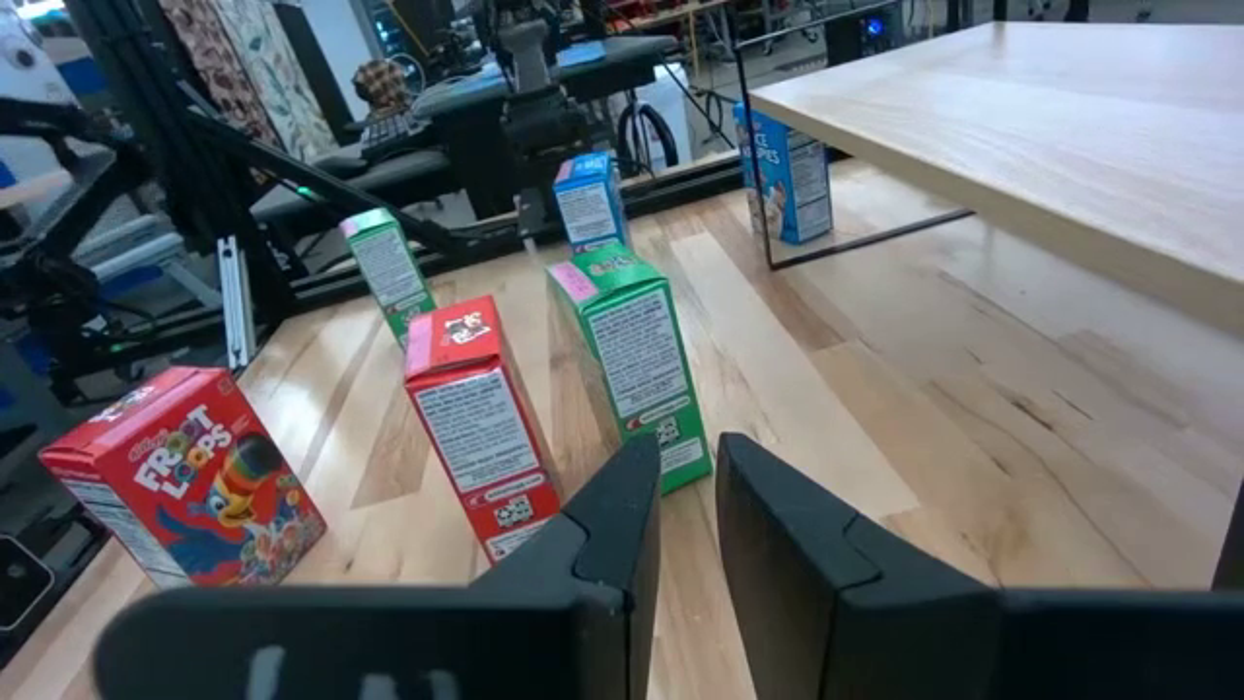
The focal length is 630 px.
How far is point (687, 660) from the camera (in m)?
0.25
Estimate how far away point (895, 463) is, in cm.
31.6
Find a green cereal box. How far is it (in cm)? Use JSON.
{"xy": [611, 290], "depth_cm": 28.7}
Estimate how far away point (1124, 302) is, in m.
0.38
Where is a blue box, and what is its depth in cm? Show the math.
Pixel: (797, 210)
Edges: (745, 176), (826, 165)
Apparent size = sqrt((826 - 745)^2 + (176 - 165)^2) = 82 px
Actual size ≈ 7.1 cm
Depth = focal length * actual size / apparent size = 630 * 7.1 / 82 = 54.5 cm
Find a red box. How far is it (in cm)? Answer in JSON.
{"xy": [170, 465], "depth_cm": 30.1}
